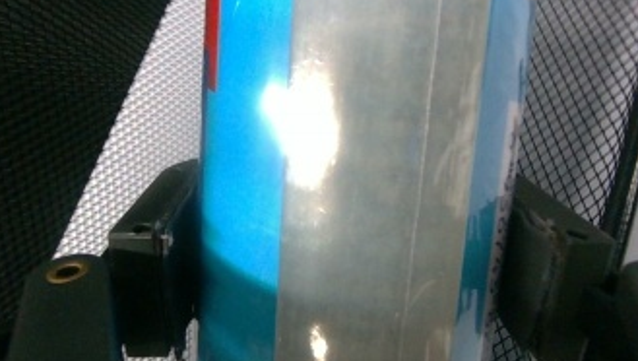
distance camera to point (557, 14):
17.8 cm
distance camera to point (303, 313):
6.2 cm
distance camera to point (499, 226):
7.3 cm
distance camera to point (596, 148):
15.9 cm
distance camera to point (194, 294):
7.9 cm
distance camera to point (212, 193):
7.0 cm
point (154, 204) z-depth:
7.4 cm
3D dist point (194, 294) to point (596, 148):
15.1 cm
